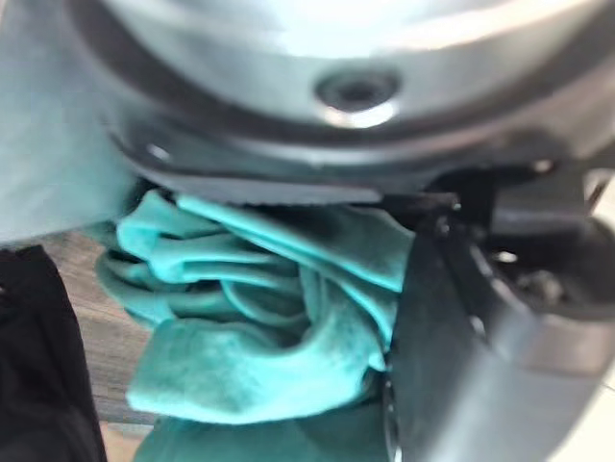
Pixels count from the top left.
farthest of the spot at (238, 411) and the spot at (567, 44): The spot at (238, 411).
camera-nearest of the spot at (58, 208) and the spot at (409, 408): The spot at (409, 408).
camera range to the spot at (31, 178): 77 mm.
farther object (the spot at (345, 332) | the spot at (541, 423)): The spot at (345, 332).
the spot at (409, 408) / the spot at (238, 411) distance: 43 mm.
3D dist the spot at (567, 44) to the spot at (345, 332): 67 mm.
